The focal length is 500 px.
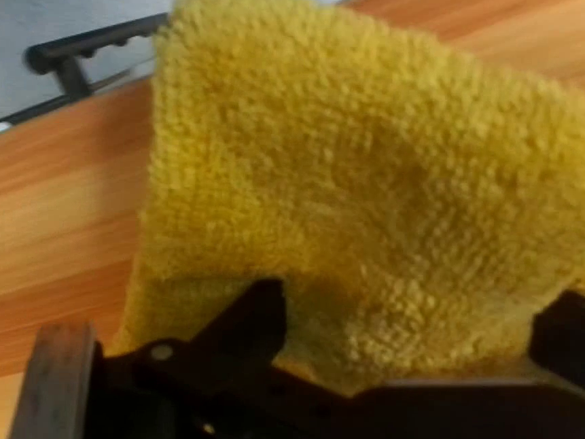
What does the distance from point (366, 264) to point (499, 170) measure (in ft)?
0.130

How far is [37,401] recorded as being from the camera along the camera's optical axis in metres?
0.091

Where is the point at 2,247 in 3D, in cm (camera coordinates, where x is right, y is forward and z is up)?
(-8.9, 15.8, -0.8)

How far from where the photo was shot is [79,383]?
94 mm

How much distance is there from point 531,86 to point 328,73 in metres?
0.043

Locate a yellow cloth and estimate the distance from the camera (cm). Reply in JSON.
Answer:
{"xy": [375, 174], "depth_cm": 11.5}

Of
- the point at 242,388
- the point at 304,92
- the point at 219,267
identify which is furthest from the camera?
the point at 219,267

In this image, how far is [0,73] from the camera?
793mm

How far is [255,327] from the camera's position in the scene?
0.121 m

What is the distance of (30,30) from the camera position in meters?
0.759

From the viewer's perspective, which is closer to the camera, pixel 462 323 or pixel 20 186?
pixel 462 323

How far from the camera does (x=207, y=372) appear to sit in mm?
98

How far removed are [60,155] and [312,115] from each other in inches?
2.93

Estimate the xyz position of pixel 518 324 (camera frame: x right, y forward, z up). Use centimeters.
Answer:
(5.7, 12.3, -2.7)

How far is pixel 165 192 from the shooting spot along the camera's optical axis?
0.121 m

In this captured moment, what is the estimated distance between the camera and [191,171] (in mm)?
119

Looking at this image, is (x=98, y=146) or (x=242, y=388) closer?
(x=242, y=388)

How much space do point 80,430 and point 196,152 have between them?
62mm
